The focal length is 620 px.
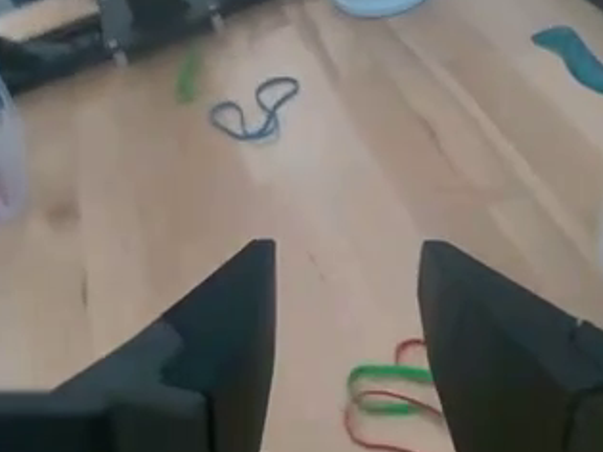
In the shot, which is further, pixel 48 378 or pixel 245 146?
pixel 245 146

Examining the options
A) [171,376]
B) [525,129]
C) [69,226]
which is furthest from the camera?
[69,226]

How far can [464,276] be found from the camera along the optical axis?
0.305 feet

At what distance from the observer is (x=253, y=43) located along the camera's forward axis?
2.004 feet

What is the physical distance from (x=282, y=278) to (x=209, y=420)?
1.210 feet

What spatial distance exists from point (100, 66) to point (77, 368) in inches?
13.82

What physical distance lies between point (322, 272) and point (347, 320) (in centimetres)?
4.1

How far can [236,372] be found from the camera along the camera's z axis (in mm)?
75

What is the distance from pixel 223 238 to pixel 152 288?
62 mm

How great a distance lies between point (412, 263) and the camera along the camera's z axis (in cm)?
41.8

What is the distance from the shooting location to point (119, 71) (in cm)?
62.6

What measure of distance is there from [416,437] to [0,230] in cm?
37.2

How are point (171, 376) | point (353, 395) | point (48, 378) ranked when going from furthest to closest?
point (48, 378), point (353, 395), point (171, 376)

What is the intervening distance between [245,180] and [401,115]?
5.38 inches

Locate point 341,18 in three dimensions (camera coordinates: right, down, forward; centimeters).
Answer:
(4.0, -20.6, 60.6)

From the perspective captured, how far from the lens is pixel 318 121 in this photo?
0.520 m

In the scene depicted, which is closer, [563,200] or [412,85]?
[563,200]

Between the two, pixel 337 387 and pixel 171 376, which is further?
pixel 337 387

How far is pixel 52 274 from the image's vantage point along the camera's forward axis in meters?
0.473

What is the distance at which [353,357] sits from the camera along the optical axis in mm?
385

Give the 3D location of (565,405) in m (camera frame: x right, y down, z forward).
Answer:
(0.027, 0.018, 0.065)

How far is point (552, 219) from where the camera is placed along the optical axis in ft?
1.364

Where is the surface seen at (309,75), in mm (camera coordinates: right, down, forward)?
(7, -137, 560)
